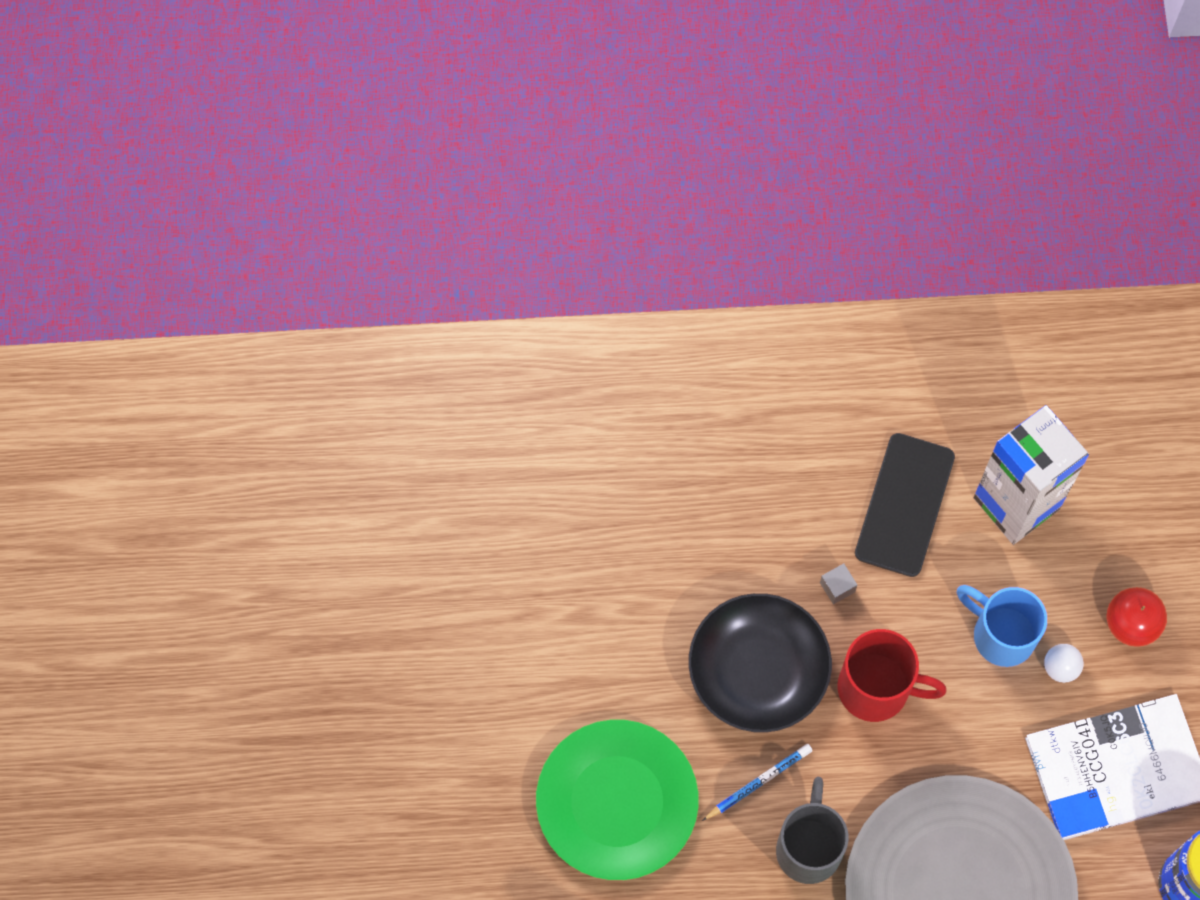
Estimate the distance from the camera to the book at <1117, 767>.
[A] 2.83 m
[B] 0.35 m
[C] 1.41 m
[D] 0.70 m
A
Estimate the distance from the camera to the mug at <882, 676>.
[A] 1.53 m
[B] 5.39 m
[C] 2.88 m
C
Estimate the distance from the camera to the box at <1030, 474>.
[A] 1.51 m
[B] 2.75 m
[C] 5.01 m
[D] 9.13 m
B
